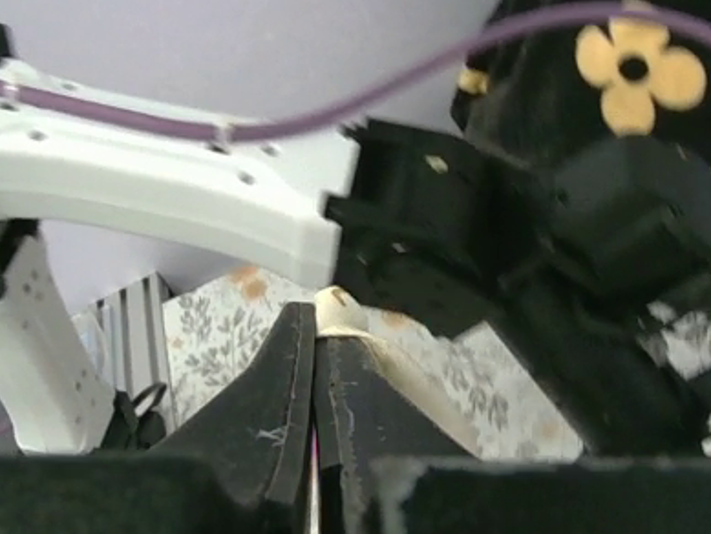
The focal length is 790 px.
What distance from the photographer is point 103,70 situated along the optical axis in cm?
74.5

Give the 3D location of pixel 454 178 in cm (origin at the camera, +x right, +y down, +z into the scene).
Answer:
(4.1, -3.8, 33.8)

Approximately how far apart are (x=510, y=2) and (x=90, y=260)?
0.528 m

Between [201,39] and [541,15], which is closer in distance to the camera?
[541,15]

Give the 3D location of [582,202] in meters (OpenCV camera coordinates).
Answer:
(0.092, -0.027, 0.326)

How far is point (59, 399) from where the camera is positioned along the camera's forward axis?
0.493 metres

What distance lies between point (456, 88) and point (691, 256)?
577 mm

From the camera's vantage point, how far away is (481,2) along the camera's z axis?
81.1 cm

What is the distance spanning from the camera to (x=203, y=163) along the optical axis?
1.075 feet

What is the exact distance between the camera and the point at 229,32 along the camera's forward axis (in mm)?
757

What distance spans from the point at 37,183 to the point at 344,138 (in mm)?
135

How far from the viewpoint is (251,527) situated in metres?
0.044

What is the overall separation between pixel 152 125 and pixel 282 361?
251 millimetres

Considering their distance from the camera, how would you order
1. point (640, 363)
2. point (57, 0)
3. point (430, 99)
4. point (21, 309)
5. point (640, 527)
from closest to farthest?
point (640, 527), point (640, 363), point (21, 309), point (57, 0), point (430, 99)

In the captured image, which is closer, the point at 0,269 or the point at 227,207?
the point at 227,207

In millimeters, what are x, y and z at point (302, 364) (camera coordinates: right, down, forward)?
(-7, 13, 108)

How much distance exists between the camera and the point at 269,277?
851 mm

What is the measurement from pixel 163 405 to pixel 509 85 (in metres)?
0.452

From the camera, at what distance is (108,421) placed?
1.872 ft

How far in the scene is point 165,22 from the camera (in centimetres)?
73.5

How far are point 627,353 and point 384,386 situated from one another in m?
0.285

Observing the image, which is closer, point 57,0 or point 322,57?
point 57,0

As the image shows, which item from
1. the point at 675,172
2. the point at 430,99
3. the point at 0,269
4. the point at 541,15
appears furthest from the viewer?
the point at 430,99
